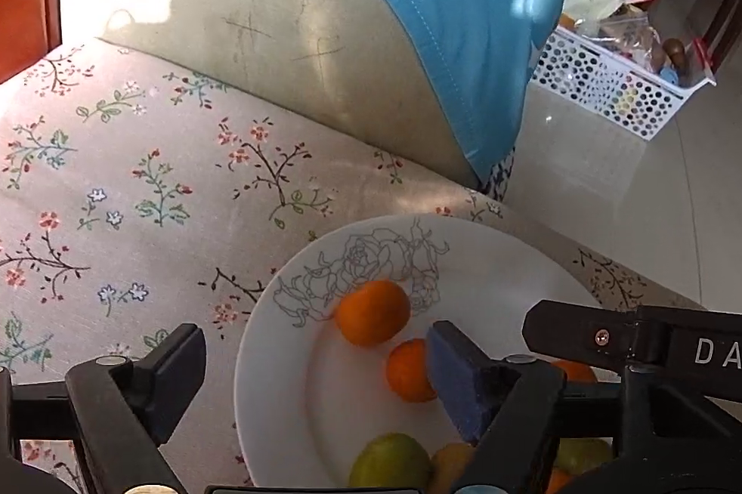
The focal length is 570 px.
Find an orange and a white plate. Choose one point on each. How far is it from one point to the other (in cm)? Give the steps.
Orange: at (373, 312), depth ~ 24.7 cm
White plate: at (310, 394), depth ~ 23.1 cm
Offset across the image ~ 4.3 cm
Depth offset = 24.7 - 23.1 = 1.6 cm
Total distance = sqrt(offset across the image**2 + depth offset**2) = sqrt(4.3**2 + 1.6**2) = 4.6 cm
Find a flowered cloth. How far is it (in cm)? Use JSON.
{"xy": [109, 199], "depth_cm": 28.7}
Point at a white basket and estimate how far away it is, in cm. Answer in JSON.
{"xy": [600, 80], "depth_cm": 108.2}
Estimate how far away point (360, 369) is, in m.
0.25
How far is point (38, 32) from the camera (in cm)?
35.5
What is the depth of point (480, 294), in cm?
28.6
